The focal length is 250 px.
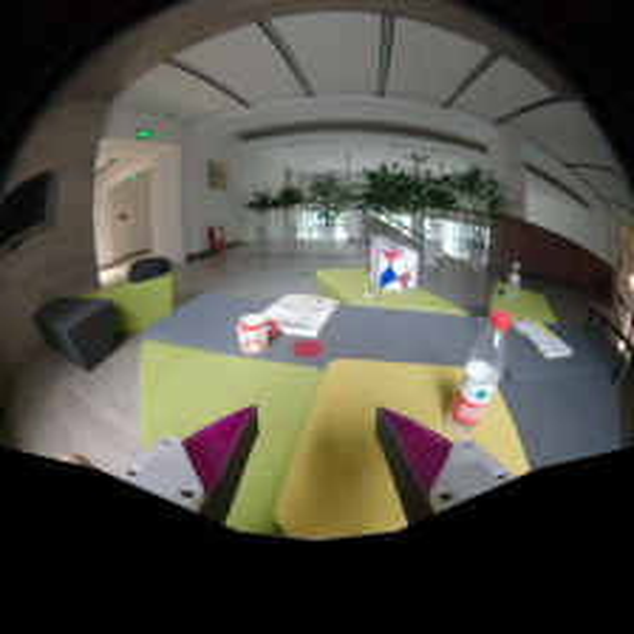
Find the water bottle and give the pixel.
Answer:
(482, 369)

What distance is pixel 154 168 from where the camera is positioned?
141.97 inches

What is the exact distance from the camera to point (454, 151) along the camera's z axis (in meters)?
4.417

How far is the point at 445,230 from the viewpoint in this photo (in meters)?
5.052

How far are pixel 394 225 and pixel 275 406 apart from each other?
6024 mm

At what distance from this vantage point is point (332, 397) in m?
0.492

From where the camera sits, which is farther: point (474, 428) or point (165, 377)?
point (165, 377)

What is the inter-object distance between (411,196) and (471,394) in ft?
13.217

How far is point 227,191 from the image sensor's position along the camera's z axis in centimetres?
521.6

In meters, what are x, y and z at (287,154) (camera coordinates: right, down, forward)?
(-0.967, -5.192, 6.668)

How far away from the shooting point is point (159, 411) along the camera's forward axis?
46.3 cm

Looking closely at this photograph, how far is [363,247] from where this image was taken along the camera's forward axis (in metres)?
5.532

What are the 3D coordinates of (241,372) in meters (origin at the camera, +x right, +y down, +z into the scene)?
(-0.201, 0.149, 0.629)

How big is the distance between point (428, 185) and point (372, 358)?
3977mm

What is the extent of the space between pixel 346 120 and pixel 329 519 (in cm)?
616.8

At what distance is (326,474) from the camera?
1.070ft

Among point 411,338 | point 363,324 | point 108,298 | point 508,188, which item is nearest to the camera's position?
point 411,338

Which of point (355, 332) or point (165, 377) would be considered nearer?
point (165, 377)
